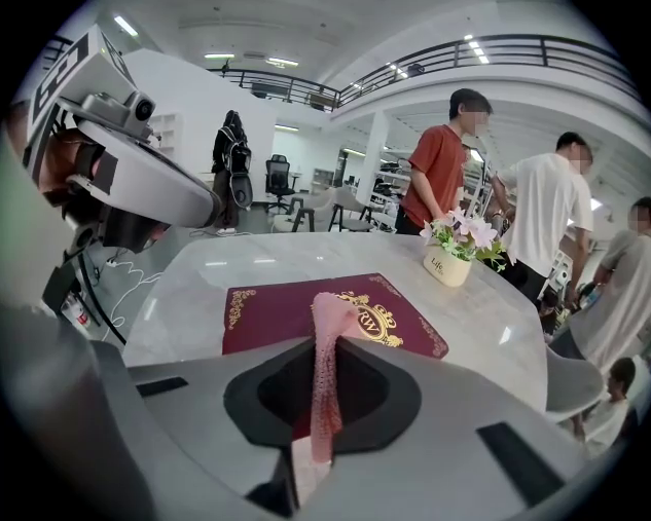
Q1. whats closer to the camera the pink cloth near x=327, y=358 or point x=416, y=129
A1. pink cloth near x=327, y=358

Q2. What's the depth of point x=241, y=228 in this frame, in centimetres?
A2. 213.8

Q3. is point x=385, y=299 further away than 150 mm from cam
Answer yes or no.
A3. yes

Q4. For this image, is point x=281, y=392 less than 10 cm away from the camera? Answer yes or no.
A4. yes

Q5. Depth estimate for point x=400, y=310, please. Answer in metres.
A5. 0.182

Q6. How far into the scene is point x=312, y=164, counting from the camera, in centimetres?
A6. 424.6

